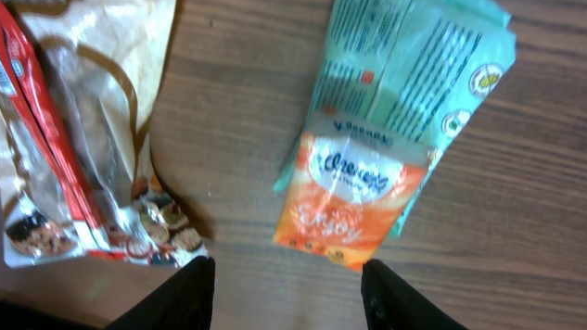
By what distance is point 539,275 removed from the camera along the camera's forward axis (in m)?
0.183

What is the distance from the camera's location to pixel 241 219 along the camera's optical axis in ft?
0.697

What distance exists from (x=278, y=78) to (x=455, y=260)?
0.515 feet

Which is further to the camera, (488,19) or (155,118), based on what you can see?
(155,118)

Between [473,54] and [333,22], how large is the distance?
0.055 meters

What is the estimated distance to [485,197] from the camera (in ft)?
0.552

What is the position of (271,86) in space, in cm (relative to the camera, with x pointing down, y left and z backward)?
(-4.3, 1.2, -16.6)

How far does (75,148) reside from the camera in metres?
0.167

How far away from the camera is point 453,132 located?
4.99 inches

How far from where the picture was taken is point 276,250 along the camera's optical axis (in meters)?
0.219

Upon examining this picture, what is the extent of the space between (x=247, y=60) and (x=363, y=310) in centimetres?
19.4

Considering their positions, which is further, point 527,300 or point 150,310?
point 527,300

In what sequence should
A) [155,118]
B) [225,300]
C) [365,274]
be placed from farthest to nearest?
[225,300]
[155,118]
[365,274]

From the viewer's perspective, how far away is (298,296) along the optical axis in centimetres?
23.5

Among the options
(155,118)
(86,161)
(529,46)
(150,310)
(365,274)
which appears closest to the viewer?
(150,310)

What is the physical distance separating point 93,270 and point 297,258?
202mm

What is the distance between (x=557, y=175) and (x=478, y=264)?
0.227 ft

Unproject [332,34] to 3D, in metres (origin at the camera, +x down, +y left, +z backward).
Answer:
(-0.055, -0.016, -0.126)

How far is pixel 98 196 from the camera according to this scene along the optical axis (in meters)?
0.178

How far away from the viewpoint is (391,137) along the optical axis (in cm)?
12.6

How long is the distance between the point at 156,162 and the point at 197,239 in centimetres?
6.0

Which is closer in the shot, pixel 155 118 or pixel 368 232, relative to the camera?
pixel 368 232

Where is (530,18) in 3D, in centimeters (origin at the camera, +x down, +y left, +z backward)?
(-6.3, -10.2, -12.9)
